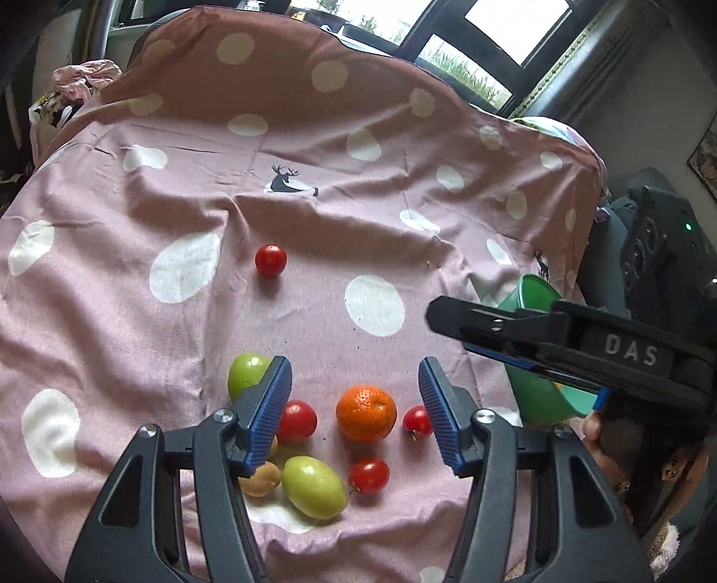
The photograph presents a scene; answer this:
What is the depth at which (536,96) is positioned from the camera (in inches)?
32.07

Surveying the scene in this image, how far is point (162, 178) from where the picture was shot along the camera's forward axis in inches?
8.48

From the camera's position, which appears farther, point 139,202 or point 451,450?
point 139,202

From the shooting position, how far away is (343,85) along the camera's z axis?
39.3cm

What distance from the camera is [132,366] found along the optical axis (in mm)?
121

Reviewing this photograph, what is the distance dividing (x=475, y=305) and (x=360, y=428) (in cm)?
10.7

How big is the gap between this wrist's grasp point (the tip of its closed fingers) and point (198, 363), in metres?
0.095

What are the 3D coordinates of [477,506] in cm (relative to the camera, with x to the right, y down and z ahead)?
(2.7, 4.8, 4.4)

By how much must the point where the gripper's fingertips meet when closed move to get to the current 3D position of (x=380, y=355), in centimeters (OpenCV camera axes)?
(1.8, 1.9, 10.7)

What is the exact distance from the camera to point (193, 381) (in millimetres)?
130

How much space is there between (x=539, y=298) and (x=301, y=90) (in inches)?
20.29

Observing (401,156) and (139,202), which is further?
(401,156)

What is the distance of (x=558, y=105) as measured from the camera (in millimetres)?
757

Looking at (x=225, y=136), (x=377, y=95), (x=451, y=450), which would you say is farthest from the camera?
(x=377, y=95)

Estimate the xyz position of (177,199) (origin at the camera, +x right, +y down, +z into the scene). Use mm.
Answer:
(-159, -82, 191)

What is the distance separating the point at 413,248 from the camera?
0.313 m

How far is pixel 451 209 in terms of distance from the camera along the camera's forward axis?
0.470 metres

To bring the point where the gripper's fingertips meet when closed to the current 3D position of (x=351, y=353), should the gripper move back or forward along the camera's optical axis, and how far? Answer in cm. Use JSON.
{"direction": "forward", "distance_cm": 9.6}

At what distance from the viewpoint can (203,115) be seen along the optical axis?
1.031ft

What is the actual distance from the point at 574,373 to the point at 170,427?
18.4cm

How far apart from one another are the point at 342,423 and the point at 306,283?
0.421ft

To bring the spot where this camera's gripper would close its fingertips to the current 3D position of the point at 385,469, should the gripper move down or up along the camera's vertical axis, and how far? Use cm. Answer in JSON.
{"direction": "down", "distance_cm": 8.4}

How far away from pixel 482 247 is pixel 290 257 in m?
0.345

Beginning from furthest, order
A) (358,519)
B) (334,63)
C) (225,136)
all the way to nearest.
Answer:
(334,63)
(225,136)
(358,519)

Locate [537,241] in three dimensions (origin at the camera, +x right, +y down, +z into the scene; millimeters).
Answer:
(425, -125, 551)

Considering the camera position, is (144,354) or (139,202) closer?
(144,354)

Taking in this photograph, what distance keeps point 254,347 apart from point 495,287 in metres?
0.334
